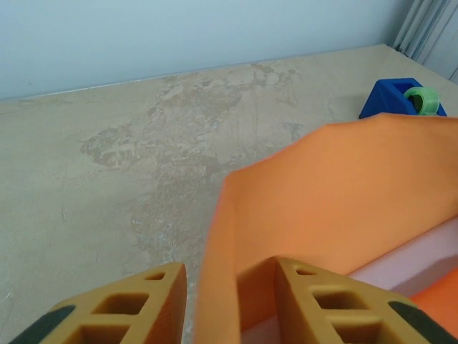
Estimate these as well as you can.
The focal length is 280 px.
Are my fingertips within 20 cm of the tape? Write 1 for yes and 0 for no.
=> 0
